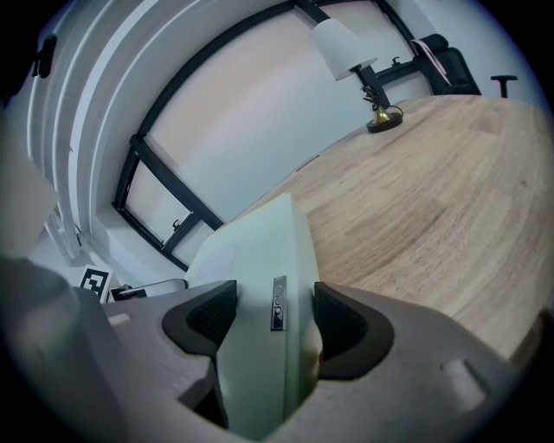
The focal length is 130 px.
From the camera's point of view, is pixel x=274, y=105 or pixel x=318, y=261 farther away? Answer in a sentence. From the camera's viewpoint, the farther of pixel x=318, y=261 and pixel x=274, y=105 is pixel x=274, y=105.
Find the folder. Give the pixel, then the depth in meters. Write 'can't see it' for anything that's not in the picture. x=259, y=259, 0.12m
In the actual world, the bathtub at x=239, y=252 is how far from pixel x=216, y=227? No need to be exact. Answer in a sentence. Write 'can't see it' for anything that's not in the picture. can't see it
